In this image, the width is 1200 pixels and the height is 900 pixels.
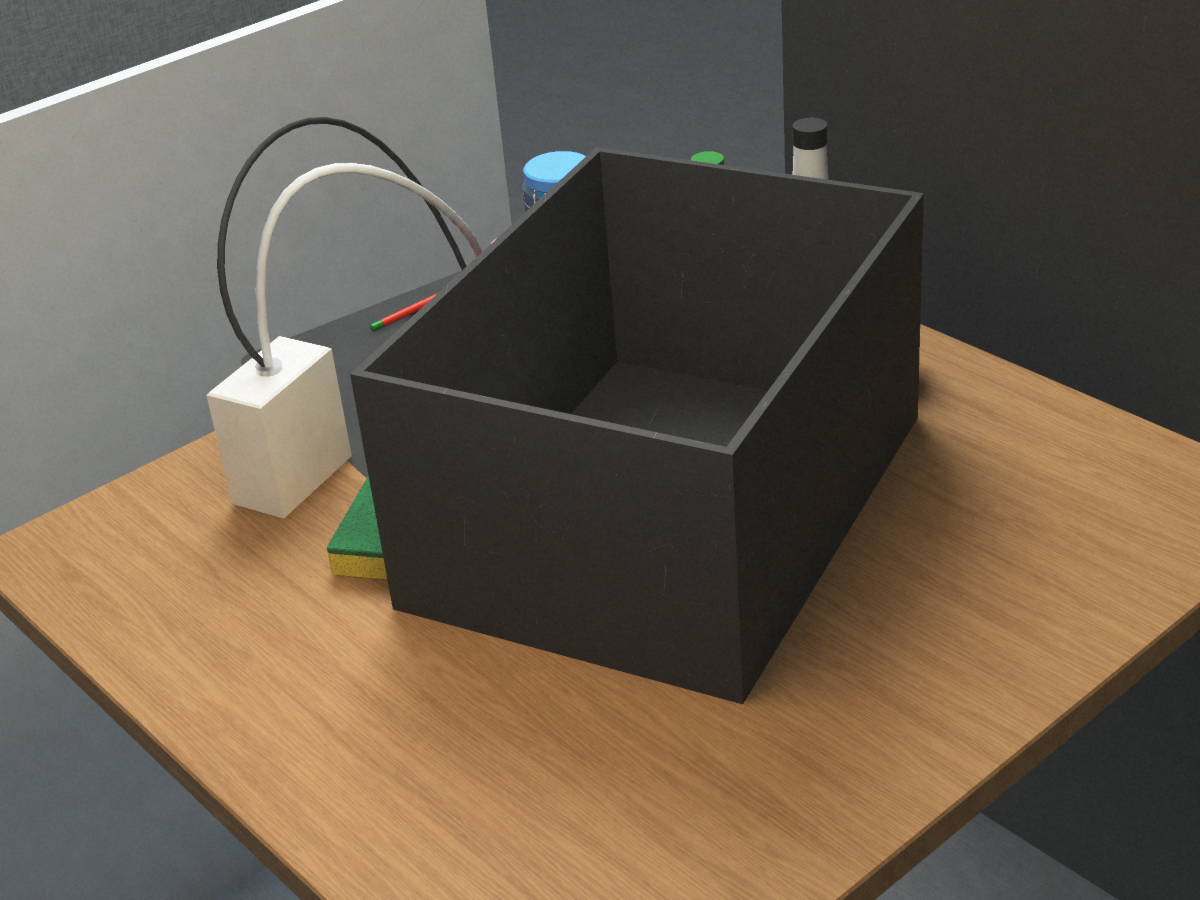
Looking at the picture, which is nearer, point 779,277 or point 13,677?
point 779,277

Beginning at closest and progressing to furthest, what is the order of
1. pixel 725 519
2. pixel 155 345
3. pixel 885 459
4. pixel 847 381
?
pixel 725 519 → pixel 847 381 → pixel 885 459 → pixel 155 345

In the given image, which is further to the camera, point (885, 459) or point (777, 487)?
point (885, 459)

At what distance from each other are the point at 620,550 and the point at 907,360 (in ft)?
1.245

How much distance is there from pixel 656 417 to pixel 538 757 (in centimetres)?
43.4

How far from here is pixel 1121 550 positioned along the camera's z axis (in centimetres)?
142.2

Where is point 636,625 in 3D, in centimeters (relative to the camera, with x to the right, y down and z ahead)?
(2.7, 12.8, 131.4)

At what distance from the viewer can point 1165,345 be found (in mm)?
1784

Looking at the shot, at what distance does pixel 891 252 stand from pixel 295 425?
516 mm

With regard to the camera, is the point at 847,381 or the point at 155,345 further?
the point at 155,345

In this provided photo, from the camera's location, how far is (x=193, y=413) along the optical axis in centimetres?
200.4

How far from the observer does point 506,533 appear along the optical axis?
132.3cm

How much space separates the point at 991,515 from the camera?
147.2cm

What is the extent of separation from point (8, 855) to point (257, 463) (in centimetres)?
81.1

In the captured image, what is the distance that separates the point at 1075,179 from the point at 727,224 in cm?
42.3

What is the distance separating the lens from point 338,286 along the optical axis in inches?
81.65

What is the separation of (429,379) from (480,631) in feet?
0.653

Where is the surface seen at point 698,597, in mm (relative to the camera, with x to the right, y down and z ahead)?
(69, 104, 1270)

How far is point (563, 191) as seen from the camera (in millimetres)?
1539

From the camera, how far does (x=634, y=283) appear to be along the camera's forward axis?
164.9cm

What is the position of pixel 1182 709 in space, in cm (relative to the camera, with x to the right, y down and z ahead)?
(64.1, 28.5, 198.4)

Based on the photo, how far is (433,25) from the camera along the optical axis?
2.023 meters

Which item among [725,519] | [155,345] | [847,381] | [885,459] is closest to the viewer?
[725,519]
